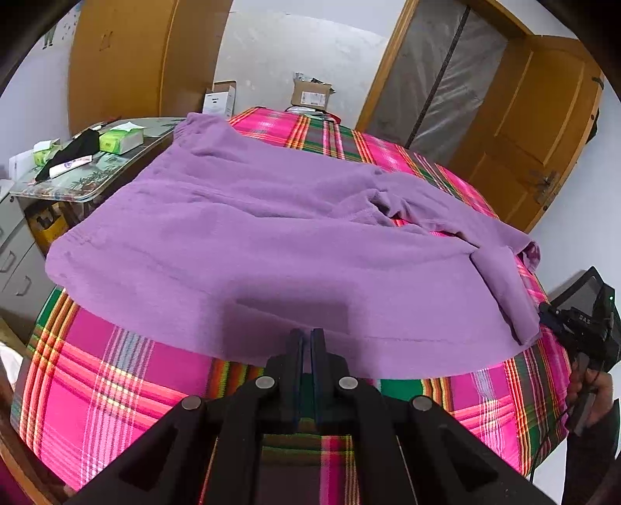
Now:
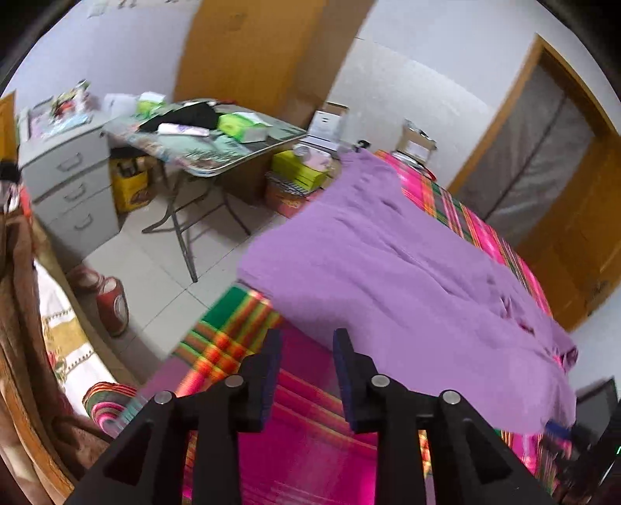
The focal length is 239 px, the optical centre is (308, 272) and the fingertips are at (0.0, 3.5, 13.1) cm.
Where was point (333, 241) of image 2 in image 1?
[127, 214]
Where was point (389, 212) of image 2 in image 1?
[210, 162]
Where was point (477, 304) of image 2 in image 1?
[331, 219]
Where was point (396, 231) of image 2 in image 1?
[212, 177]
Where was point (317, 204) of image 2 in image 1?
[126, 186]
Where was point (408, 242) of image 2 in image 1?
[227, 184]
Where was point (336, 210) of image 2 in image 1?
[140, 183]
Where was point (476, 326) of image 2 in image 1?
[328, 246]
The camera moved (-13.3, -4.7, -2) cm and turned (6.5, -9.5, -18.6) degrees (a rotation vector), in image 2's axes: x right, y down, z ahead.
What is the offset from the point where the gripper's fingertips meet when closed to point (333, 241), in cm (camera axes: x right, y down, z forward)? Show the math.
In image 1: (127, 214)
Lens distortion: too large to triangulate
Depth by eye ≈ 20.7 cm
Right of the camera = (x - centre x) * depth / focal length = (333 - 308) * 20.7 / 239 = 2.2 cm
Down from the camera = (y - centre y) * depth / focal length = (241 - 272) * 20.7 / 239 = -2.7 cm
Offset = (right, down, depth) - fingertips = (2.2, -2.7, 20.7) - (0.0, 3.5, 13.1) = (2.2, -6.2, 7.6) cm
Between the fingers? no
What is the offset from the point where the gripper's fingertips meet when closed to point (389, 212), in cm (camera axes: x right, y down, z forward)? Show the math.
In image 1: (210, 162)
Lens distortion: too large to triangulate
Depth by eye ≈ 28.2 cm
Right of the camera ≈ 10.2 cm
Down from the camera ≈ -7.5 cm
Offset = (right, down, depth) - fingertips = (10.2, -7.5, 28.2) - (0.0, 3.5, 13.1) = (10.2, -11.0, 15.1) cm
Between the fingers? no
